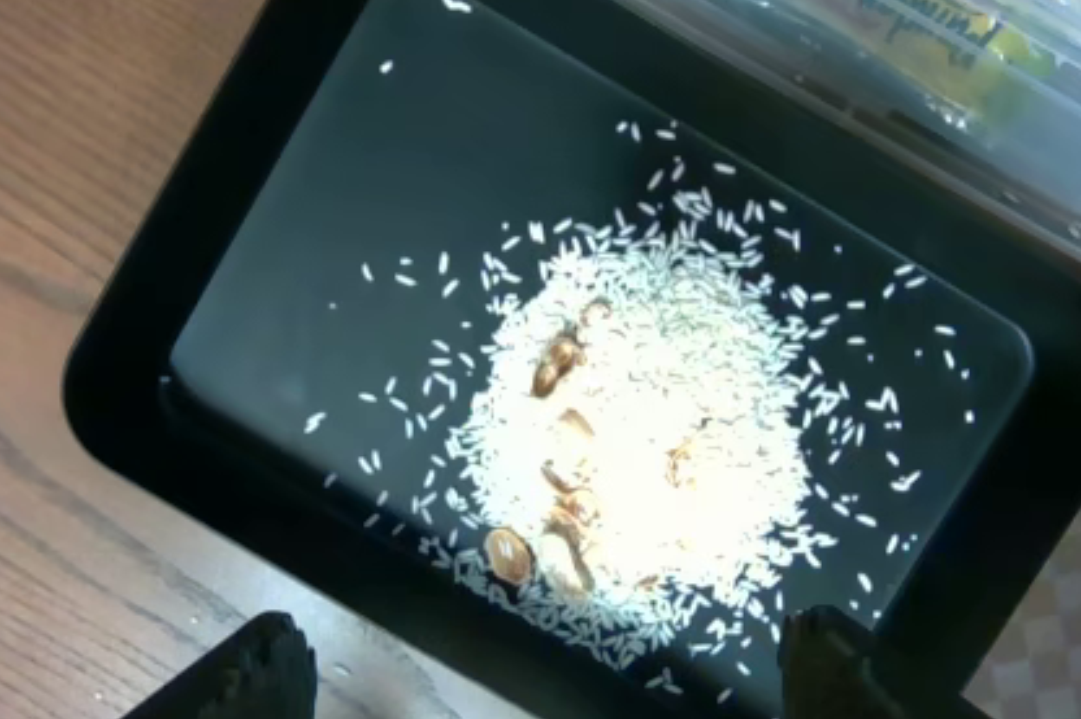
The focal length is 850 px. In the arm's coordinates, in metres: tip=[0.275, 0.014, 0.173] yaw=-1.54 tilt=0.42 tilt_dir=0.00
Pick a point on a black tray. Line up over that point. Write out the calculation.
Black tray: pixel (222, 351)
Spot straight below the gripper: (525, 440)
Offset right in the image ≈ -0.099 m
Offset up in the image ≈ 0.028 m
Image right, in the arm's axes = (cos(yaw), sin(yaw)) = (cos(-1.54), sin(-1.54)) = (0.031, -1.000)
Image up, in the arm's axes = (-sin(yaw), cos(yaw)) = (1.000, 0.031)
Move = offset right · image right + offset up · image up = -0.099 · (0.031, -1.000) + 0.028 · (1.000, 0.031) = (0.025, 0.100) m
New position = tip + move = (0.275, 0.014) + (0.025, 0.100) = (0.300, 0.114) m
Distance to move = √(0.025² + 0.100²) = 0.103 m
Lined up before the move (within 0.02 m)? 0.103 ≥ 0.02, so no
